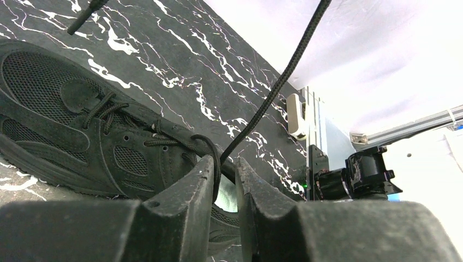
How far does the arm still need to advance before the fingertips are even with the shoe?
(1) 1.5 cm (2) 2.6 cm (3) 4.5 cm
2
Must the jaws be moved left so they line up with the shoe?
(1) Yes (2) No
1
